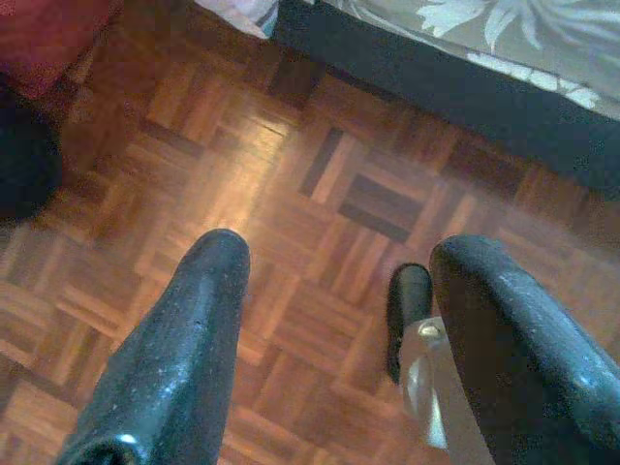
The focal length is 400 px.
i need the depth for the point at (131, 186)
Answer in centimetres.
68.0 cm
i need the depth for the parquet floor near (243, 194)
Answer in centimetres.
67.2 cm
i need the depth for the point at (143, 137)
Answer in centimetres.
67.6 cm
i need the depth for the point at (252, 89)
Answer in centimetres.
66.8 cm
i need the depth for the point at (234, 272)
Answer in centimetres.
8.5 cm
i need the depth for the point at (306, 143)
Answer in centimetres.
66.7 cm
